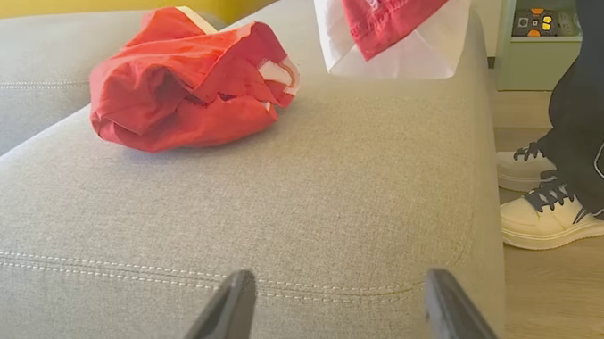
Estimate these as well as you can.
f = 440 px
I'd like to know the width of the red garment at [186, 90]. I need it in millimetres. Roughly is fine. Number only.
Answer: 180
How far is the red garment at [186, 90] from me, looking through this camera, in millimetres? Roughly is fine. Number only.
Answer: 367
